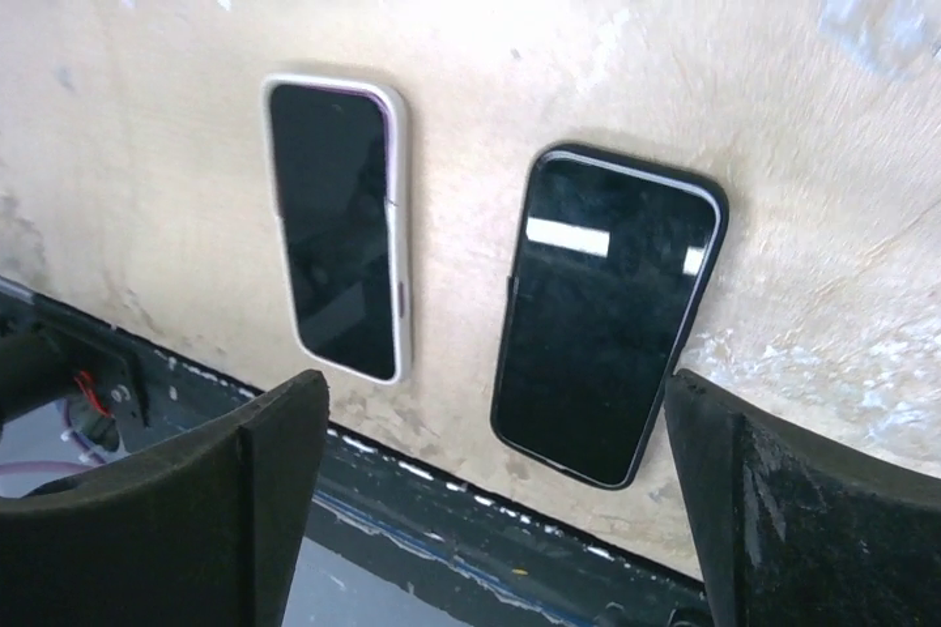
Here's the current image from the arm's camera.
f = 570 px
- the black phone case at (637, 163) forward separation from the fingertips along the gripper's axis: 3.5 in
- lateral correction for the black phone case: right
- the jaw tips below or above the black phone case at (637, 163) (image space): below
